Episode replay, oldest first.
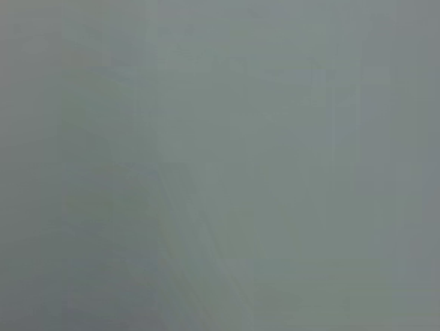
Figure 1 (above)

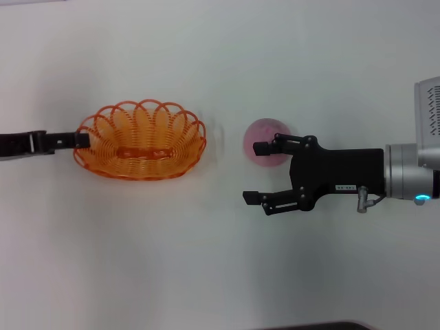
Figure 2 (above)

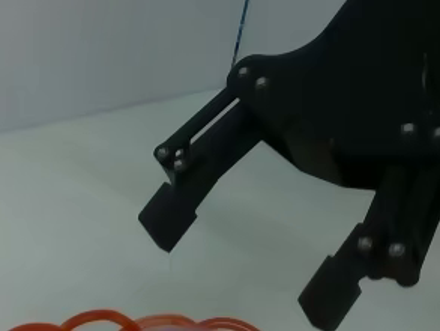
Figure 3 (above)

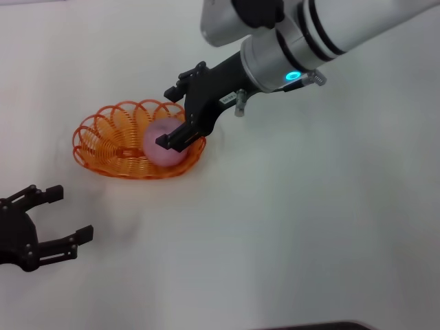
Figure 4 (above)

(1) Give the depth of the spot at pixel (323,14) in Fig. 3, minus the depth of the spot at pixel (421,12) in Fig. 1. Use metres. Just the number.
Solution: 0.421
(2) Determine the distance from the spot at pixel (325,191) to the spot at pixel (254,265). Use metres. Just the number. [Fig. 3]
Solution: 0.168
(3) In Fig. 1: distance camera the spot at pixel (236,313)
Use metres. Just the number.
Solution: 0.266
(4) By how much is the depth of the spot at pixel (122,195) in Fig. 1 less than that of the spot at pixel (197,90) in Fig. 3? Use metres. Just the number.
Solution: 0.618
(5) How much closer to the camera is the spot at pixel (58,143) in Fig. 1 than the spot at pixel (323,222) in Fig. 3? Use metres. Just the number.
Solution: 0.350
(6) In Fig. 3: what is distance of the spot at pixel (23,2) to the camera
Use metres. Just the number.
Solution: 0.626
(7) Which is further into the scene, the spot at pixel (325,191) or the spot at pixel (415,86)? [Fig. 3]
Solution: spot at pixel (325,191)
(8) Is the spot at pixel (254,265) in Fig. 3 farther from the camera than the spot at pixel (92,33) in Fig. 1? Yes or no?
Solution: Yes
